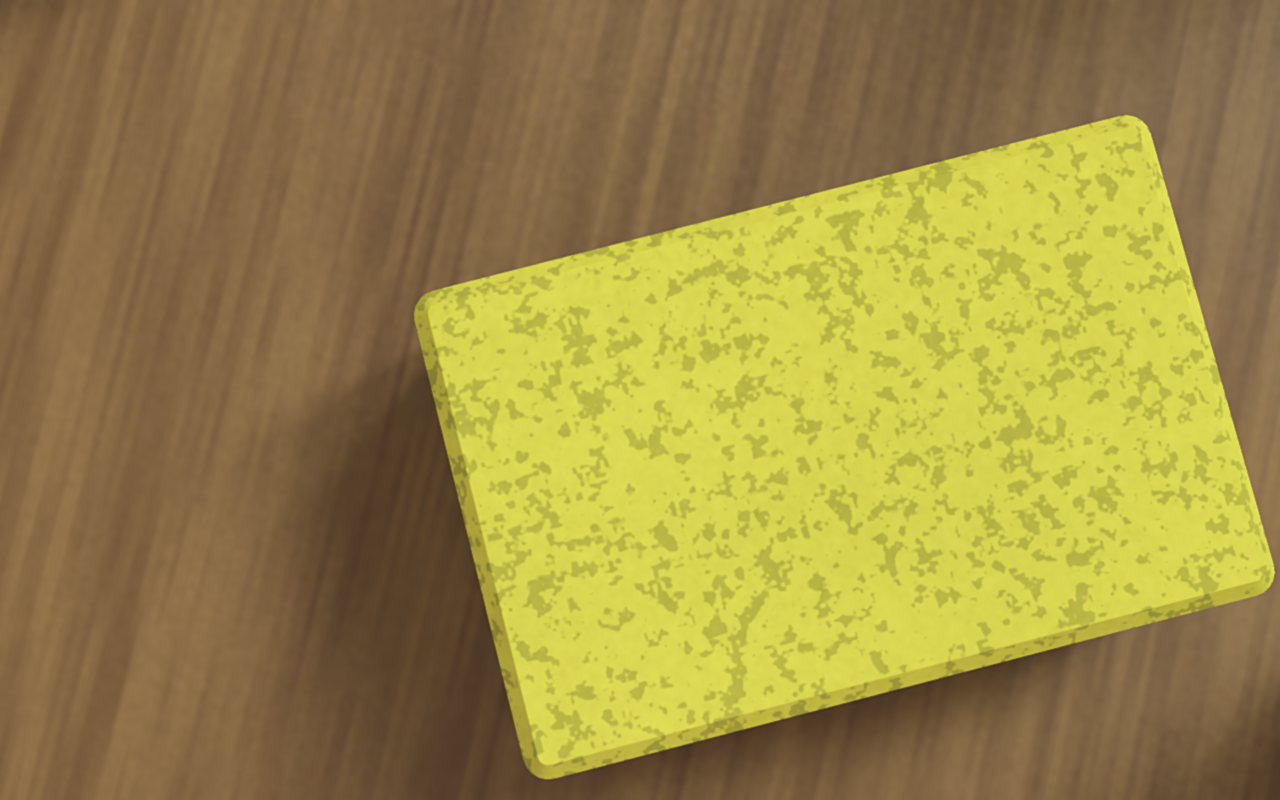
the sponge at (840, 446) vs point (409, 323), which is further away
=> point (409, 323)
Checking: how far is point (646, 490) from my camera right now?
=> 20.1cm
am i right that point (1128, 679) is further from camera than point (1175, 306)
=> yes
